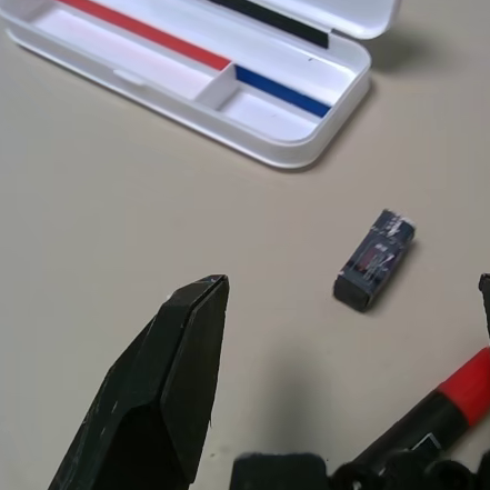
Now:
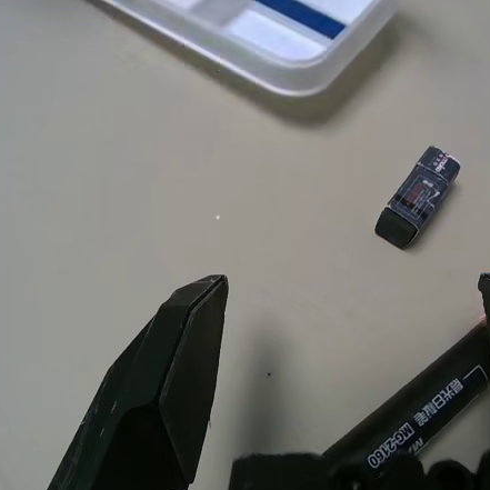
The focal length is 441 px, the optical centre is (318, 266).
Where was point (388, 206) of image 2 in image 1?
[341, 273]
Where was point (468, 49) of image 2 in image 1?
[426, 111]
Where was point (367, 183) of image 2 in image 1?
[325, 249]
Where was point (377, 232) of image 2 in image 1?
[335, 296]
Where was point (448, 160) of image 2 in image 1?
[402, 223]
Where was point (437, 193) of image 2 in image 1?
[390, 257]
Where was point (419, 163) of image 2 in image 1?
[373, 228]
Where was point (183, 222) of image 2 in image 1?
[150, 298]
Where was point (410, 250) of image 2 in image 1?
[368, 313]
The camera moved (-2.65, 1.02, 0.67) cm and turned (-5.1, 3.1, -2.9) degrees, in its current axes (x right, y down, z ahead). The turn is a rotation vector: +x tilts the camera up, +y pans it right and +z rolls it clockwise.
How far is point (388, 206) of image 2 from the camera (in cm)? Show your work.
Same point in image 1: (341, 273)
Lens distortion: small
Without the rotation = (341, 273) rotated by (5.1, -3.1, 2.9) degrees = (318, 234)
Disparity in x = 318 - 388 = -70 px
Pixels from centre = 318 - 318 = 0 px
Depth = (focal length · move right - pixels from centre · move ahead) / disparity = (441 · (-2.65) - 0 · 0.67) / (-70) = (-1168.65 - 0) / (-70) = -1168.65 / (-70) = 16.7 cm
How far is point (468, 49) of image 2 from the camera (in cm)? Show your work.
Same point in image 1: (426, 111)
Lens distortion: small
Without the rotation = (426, 111) rotated by (5.1, -3.1, 2.9) degrees = (413, 73)
Disparity in x = 413 - 468 = -55 px
Pixels from centre = 413 - 318 = 95 px
Depth = (focal length · move right - pixels from centre · move ahead) / disparity = (441 · (-2.65) - 95 · 0.67) / (-55) = (-1168.65 - 63.65) / (-55) = -1232.3 / (-55) = 22.4 cm
